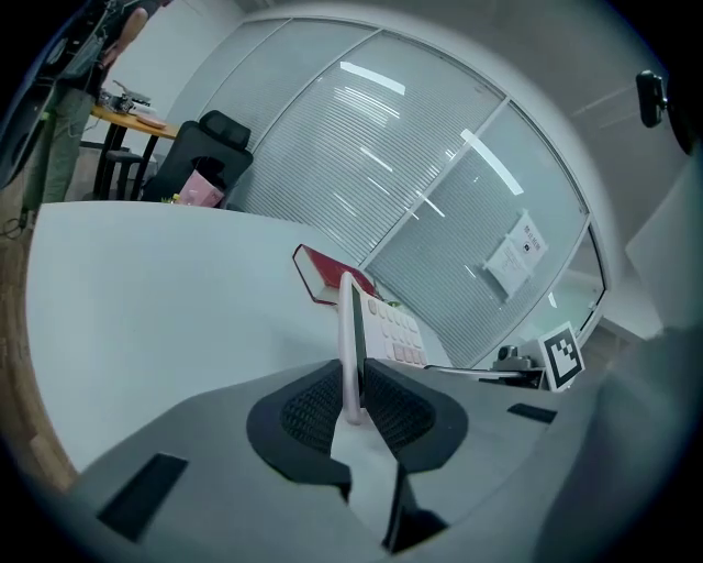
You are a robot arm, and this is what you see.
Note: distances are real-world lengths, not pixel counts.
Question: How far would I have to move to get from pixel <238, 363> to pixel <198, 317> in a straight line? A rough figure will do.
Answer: 0.07 metres.

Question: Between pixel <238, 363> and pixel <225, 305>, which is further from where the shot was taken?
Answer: Pixel <225, 305>.

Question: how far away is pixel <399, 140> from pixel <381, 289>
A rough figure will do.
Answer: 0.87 metres.

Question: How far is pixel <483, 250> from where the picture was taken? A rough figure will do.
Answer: 0.83 metres.

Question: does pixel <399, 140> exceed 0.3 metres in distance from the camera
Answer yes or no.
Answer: Yes.

